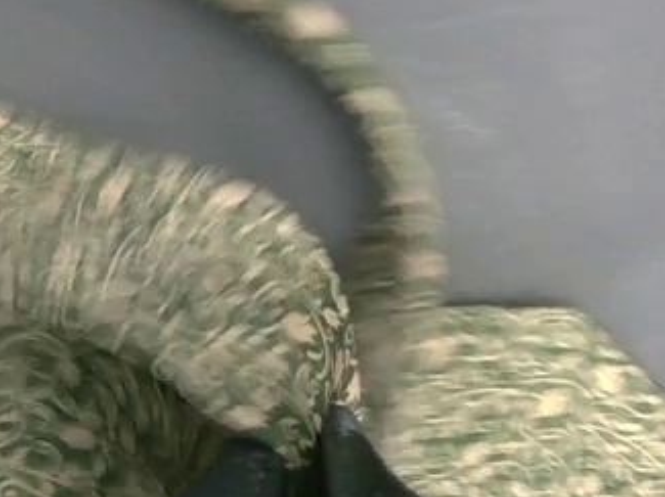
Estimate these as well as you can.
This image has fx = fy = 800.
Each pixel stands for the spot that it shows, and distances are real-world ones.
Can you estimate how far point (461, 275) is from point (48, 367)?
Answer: Estimated: 3.7 in.
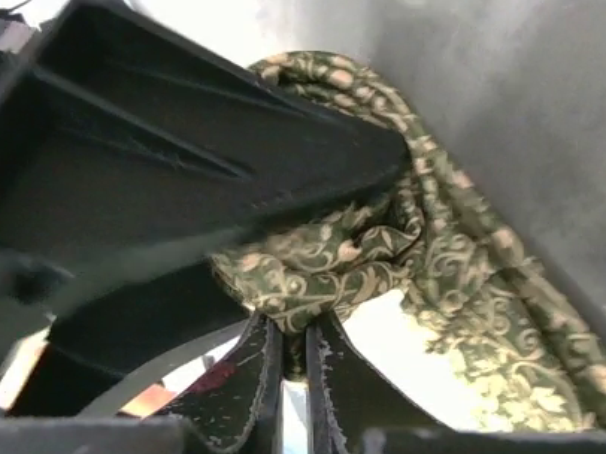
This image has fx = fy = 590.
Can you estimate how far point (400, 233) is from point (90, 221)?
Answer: Estimated: 2.6 in.
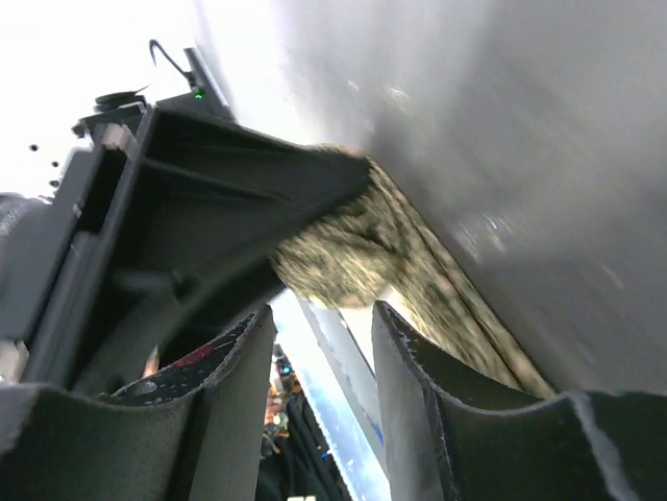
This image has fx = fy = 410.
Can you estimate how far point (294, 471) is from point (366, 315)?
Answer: Estimated: 37.1 in.
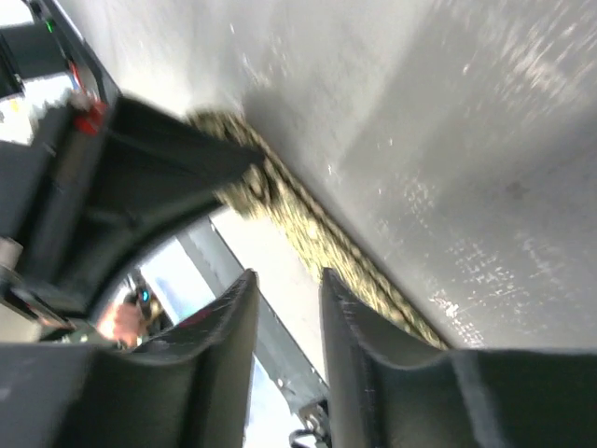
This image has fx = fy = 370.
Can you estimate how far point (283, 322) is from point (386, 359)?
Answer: Estimated: 10.1 in.
